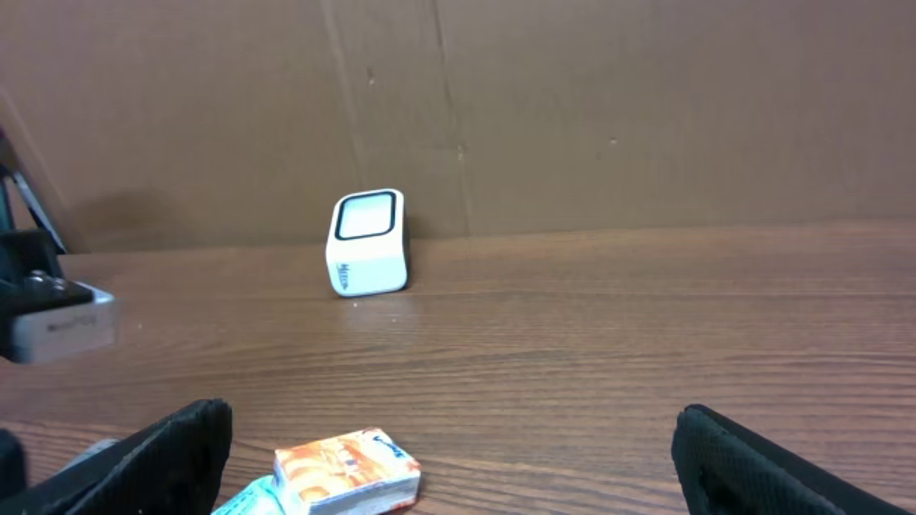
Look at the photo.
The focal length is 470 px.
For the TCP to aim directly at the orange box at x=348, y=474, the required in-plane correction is 0.061 metres to the left and 0.152 metres down.
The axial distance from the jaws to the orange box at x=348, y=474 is 0.116 metres.
